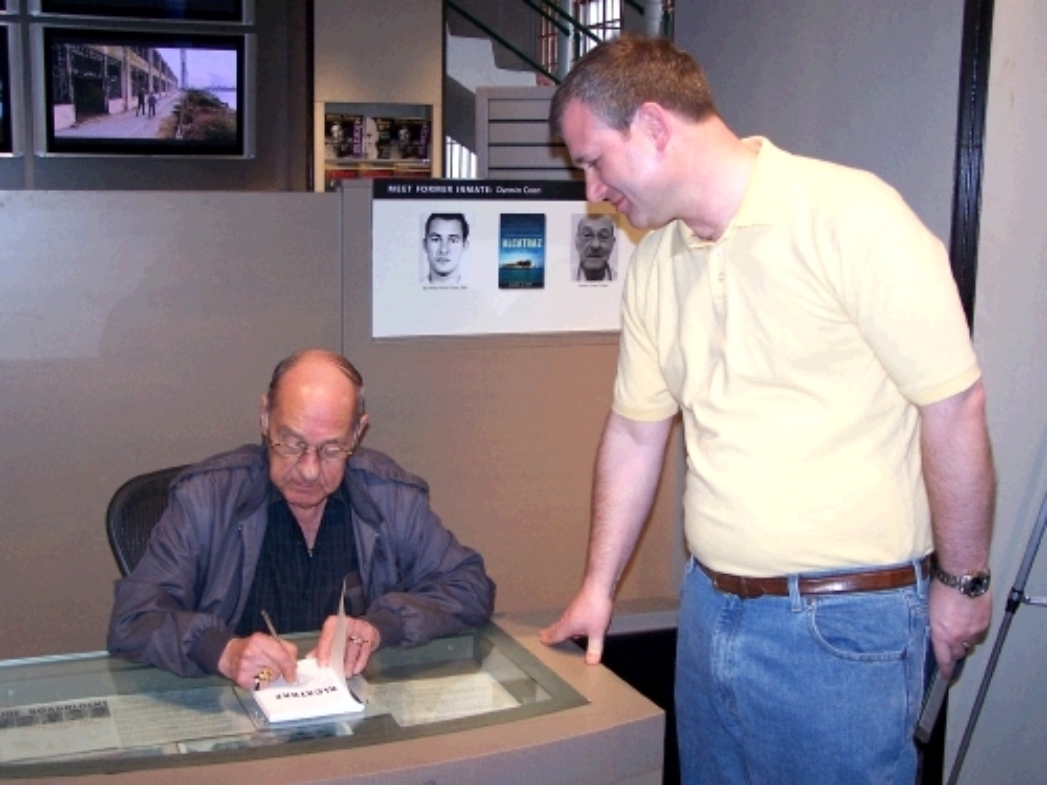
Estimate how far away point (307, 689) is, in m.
1.732
